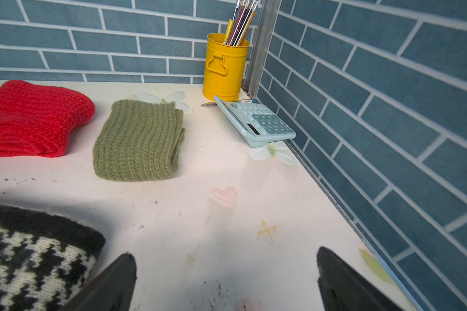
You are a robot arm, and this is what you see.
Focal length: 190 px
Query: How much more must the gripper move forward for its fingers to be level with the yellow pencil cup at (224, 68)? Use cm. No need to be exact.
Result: 37 centimetres
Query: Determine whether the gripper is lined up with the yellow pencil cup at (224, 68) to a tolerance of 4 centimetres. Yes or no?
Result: no
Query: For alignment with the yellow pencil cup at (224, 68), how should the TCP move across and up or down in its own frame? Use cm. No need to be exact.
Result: right: 1 centimetre; up: 5 centimetres
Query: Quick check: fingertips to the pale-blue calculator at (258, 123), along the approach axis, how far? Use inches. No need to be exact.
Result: 11 inches
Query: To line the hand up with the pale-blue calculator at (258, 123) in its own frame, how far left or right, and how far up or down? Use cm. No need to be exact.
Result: right: 7 centimetres; down: 3 centimetres
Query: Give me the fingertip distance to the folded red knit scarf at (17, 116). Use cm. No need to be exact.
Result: 31 centimetres
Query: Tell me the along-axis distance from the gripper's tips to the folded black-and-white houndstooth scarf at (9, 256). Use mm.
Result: 24 millimetres
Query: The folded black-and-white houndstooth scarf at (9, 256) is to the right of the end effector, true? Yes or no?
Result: no
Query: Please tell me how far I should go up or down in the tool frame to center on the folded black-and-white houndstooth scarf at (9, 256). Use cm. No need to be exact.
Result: down: 3 centimetres
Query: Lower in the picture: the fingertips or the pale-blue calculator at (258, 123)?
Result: the fingertips
